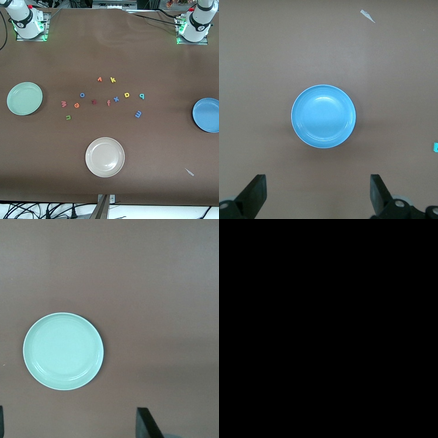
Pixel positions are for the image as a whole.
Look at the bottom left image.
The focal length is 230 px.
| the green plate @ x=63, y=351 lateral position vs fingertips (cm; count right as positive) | -4 |
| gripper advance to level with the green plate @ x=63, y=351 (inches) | 16 |
